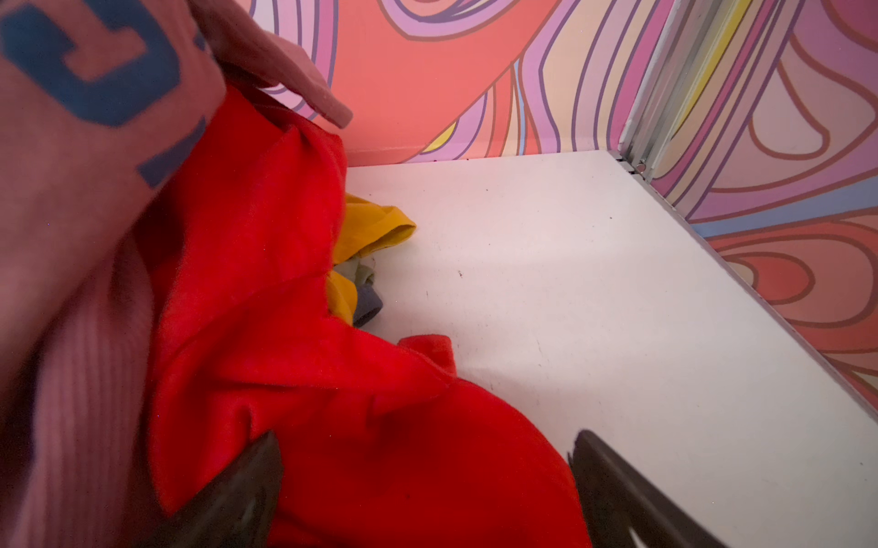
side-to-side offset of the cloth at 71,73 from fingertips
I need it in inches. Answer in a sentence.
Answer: The arm's lateral step to align the jaws with the cloth at 71,73 is 2.5in to the left.
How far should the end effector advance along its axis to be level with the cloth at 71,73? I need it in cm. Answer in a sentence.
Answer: Moving straight along its axis, the tool tip reaches the level of the cloth at 71,73 after 0.6cm.
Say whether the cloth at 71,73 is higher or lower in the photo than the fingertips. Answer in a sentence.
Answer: The cloth at 71,73 is higher in the photo.
